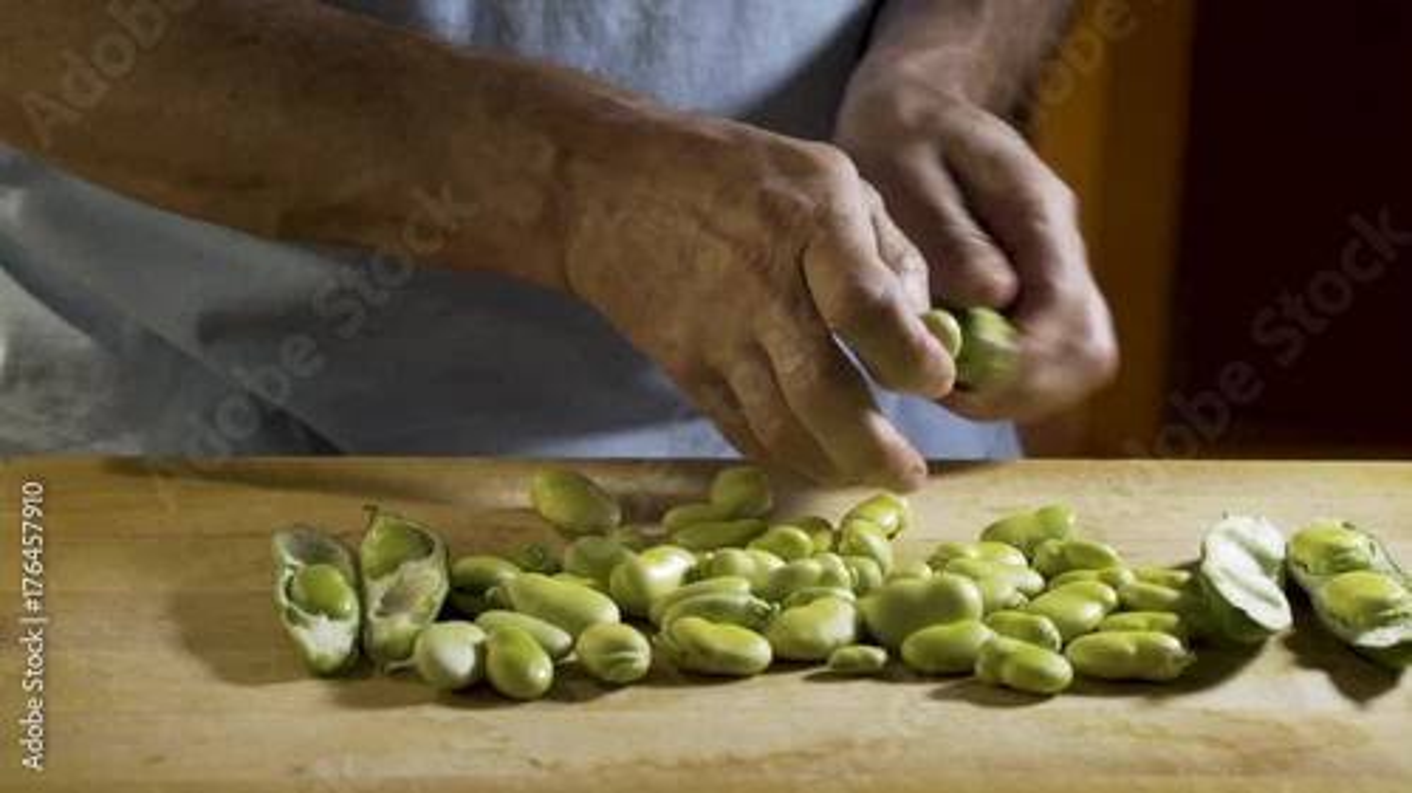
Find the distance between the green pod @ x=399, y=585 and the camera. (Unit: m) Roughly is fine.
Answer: about 1.26 meters
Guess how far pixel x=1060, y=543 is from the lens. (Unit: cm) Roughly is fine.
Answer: about 131 centimeters
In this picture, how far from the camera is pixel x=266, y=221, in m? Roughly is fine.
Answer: about 1.37 meters
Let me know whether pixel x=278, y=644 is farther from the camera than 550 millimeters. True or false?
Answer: true
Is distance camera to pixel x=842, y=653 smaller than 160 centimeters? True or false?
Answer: true
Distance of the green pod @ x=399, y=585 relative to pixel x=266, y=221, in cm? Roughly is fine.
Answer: about 18 centimeters
